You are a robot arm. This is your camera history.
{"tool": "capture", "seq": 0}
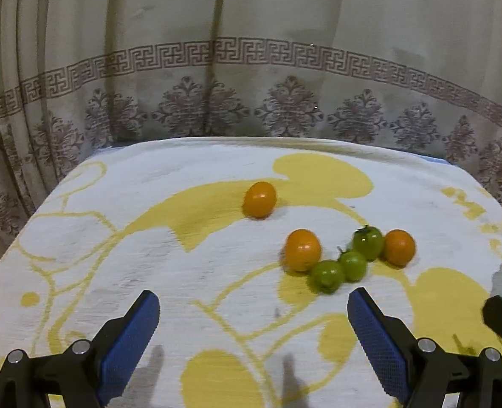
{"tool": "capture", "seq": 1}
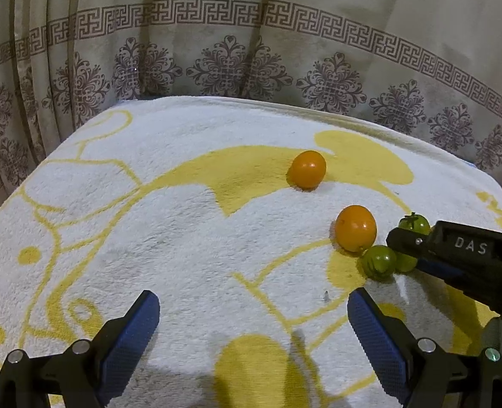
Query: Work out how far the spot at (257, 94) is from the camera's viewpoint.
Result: about 45.7 cm
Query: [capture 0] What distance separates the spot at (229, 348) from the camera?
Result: about 17.1 cm
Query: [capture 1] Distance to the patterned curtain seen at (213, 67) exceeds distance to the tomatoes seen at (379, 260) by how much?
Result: about 24.8 cm
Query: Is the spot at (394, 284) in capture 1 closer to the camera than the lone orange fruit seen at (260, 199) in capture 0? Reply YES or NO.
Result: YES
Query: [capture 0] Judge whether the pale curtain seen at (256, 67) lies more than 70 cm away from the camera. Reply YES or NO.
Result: NO
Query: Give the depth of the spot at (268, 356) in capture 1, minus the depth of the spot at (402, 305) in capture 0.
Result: -6.7 cm
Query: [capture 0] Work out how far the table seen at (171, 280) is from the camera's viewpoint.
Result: about 21.5 cm
